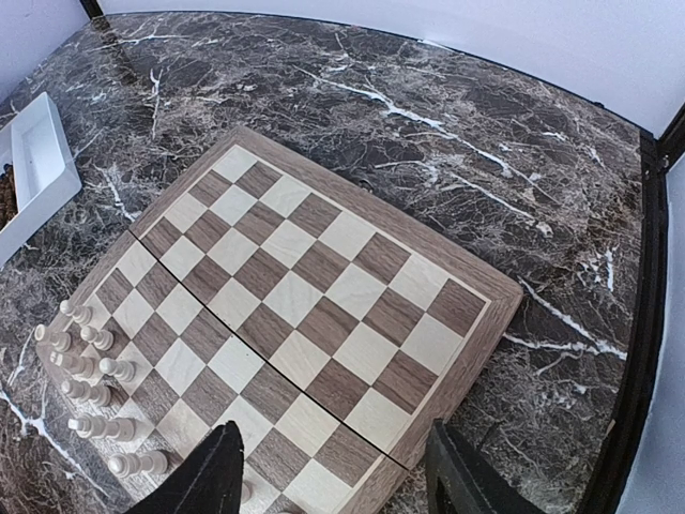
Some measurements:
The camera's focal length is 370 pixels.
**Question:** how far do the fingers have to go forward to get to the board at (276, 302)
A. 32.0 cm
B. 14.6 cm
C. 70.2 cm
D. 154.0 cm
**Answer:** B. 14.6 cm

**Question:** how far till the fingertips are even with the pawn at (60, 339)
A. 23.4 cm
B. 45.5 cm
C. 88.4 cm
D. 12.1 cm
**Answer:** D. 12.1 cm

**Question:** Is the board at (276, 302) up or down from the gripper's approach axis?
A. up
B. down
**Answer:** B. down

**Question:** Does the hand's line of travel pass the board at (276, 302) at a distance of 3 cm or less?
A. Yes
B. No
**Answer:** B. No

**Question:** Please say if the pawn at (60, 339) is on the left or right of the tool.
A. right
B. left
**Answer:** B. left

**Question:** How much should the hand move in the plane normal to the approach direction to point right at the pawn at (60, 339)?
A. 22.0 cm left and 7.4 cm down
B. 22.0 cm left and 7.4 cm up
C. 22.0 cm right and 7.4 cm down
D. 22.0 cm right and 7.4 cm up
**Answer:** A. 22.0 cm left and 7.4 cm down

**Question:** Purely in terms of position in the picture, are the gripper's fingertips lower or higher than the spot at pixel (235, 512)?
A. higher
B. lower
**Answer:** A. higher

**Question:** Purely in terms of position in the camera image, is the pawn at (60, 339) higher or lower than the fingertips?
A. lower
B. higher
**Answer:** B. higher

